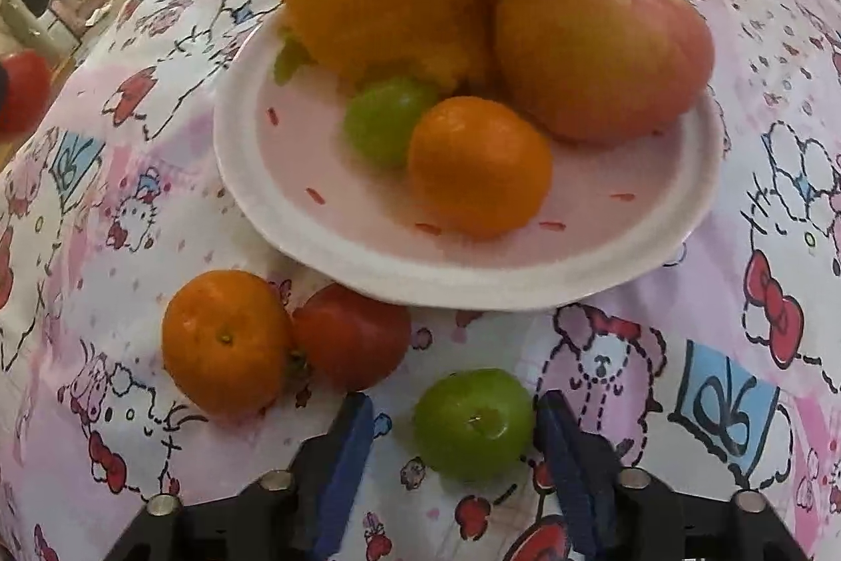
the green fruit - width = 3 centimetres.
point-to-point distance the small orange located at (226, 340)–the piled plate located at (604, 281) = 10 centimetres.
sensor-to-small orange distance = 10 centimetres.
